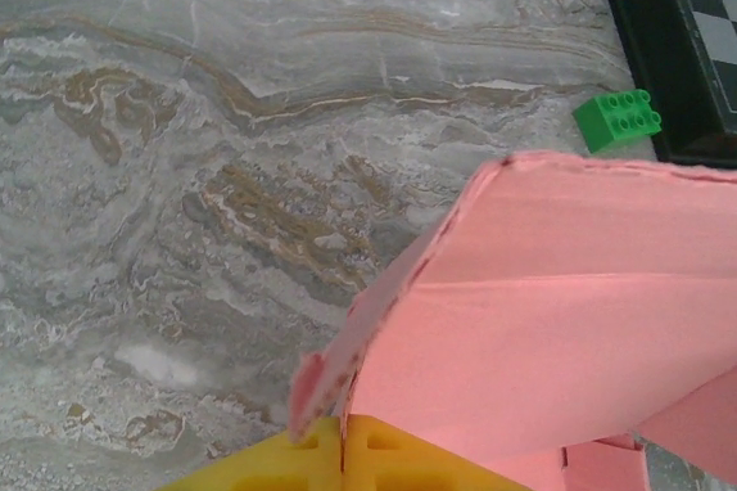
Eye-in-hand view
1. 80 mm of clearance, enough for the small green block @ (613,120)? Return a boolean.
true
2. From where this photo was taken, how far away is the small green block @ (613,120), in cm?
31.7
